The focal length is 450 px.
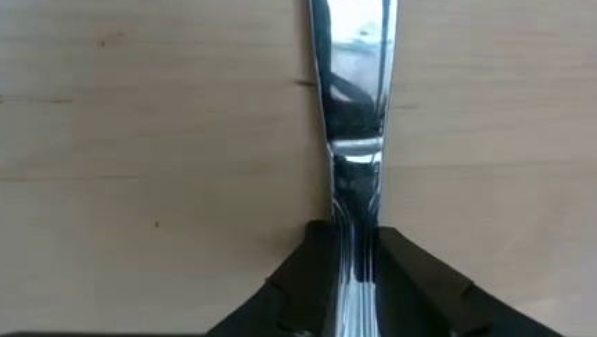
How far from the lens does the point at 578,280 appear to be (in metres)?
0.145

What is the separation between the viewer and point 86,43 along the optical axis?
0.076m

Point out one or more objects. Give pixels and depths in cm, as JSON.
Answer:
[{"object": "knife", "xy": [352, 83], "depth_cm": 9.5}]

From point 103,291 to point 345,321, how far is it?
2.18 inches

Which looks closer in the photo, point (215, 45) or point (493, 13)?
point (215, 45)

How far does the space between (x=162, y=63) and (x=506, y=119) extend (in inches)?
3.39

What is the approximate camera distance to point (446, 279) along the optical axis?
0.248 feet

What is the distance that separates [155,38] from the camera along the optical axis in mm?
80

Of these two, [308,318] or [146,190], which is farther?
[146,190]

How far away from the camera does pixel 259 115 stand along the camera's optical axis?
0.091 metres

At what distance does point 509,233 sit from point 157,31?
107 mm

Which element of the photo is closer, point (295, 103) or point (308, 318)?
point (308, 318)

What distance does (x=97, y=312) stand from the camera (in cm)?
8.9

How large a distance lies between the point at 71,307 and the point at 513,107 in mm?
113

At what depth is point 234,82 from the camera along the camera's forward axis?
8.7 centimetres

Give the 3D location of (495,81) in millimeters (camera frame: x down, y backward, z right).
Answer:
(-22, -112, 49)

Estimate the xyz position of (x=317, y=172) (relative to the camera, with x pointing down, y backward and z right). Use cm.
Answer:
(0.1, -9.9, 0.4)

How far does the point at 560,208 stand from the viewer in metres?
0.133
